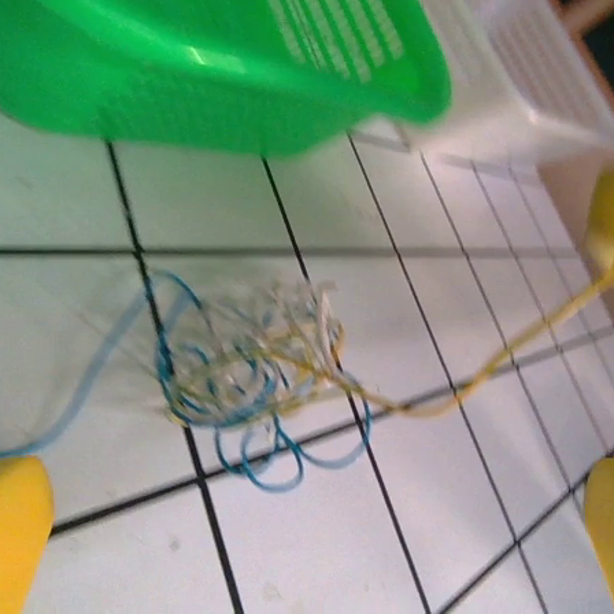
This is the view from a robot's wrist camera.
teleop check: sideways distance from claw to the white basket at <520, 126> (centimeters)? Count left as positive. -15.6
By how much should the gripper move forward to bring its tips level with the white basket at <520, 126> (centimeters)? 35.1
What depth would a depth sensor at the camera report for the green basket at <263, 55> (centimeters)? 18.8
How far apart sideways are the gripper tips and the green basket at <263, 55>, and in what direction (centimeters)? Count left as positive. 1.8
